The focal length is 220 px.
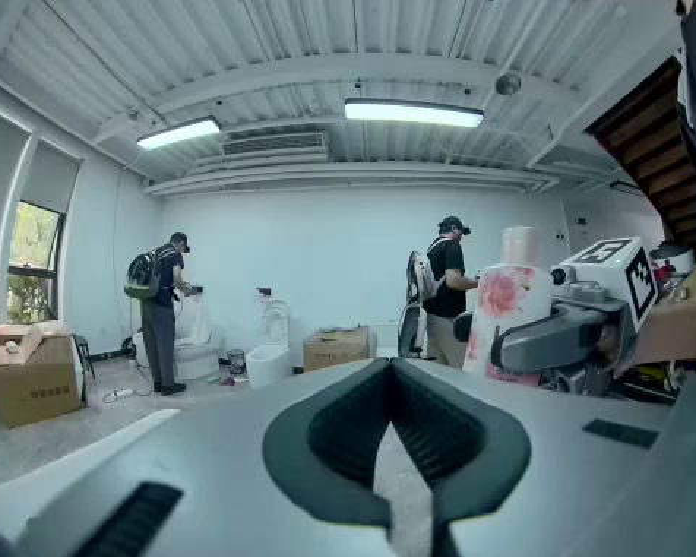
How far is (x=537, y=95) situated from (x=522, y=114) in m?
0.521

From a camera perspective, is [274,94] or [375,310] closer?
[274,94]

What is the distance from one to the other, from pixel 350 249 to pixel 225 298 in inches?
73.19

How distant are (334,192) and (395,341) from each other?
2080 mm

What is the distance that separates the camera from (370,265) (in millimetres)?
2804

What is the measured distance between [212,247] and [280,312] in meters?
1.467

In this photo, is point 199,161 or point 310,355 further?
point 199,161

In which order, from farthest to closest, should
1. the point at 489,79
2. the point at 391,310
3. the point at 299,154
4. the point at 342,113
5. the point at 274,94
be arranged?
the point at 391,310
the point at 299,154
the point at 342,113
the point at 274,94
the point at 489,79

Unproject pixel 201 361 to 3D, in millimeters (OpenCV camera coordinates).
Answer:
(-1815, 1050, 2518)

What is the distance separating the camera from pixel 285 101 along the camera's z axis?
176.3cm

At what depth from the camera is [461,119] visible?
1.416 metres

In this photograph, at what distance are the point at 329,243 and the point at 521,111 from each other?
275.0 centimetres

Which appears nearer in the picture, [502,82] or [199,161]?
[502,82]

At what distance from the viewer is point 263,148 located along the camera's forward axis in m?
2.241

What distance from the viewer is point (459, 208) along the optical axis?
267.8 cm

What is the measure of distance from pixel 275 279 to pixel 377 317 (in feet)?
4.648

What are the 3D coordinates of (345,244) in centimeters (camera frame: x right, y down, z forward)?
(-3.3, -43.3, 284.3)

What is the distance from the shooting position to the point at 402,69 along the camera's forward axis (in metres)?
1.184

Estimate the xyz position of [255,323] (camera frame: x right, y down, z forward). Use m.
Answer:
(-1.240, 0.616, 2.934)

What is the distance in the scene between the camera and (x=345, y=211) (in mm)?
2852

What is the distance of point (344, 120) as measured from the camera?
1.789 meters

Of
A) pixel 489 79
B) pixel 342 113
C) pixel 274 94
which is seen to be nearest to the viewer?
pixel 489 79

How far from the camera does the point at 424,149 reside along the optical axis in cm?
244.3
